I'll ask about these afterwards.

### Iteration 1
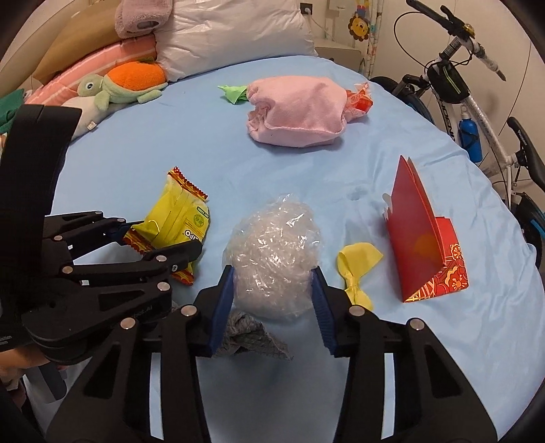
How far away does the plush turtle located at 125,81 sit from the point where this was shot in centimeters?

The camera is 31.7cm from the plush turtle located at 125,81.

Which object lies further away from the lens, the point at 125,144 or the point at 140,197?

The point at 125,144, I'd say.


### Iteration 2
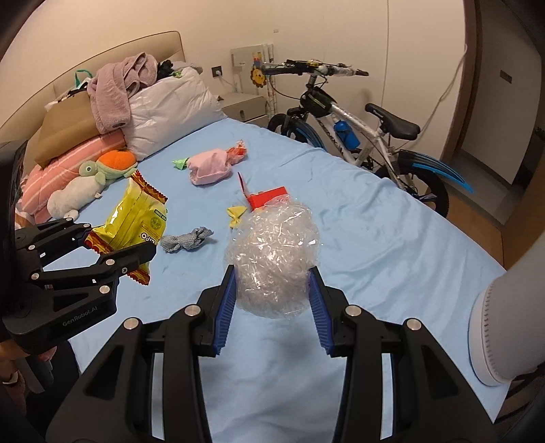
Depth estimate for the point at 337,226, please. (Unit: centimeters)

43.9cm, roughly.


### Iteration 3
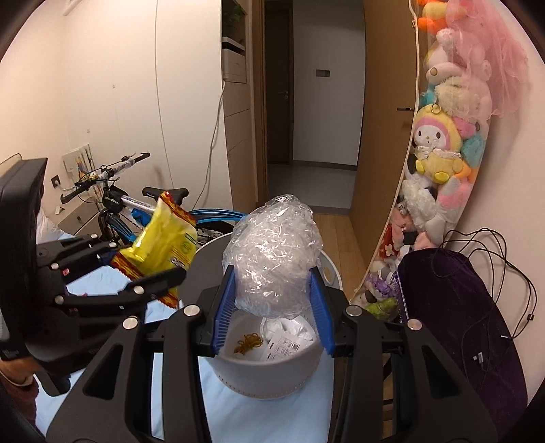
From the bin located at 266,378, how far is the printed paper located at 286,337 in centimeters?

Roughly 24.5cm.

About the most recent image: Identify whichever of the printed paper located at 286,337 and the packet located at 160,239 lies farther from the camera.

That would be the printed paper.

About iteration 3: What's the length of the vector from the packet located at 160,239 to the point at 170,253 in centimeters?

Close to 1.5cm.

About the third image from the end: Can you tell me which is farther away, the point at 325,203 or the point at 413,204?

My answer is the point at 325,203.

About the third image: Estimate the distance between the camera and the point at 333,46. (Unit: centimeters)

183.3cm, roughly.

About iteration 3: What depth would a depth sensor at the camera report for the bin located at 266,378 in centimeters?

It's about 20.6cm away.

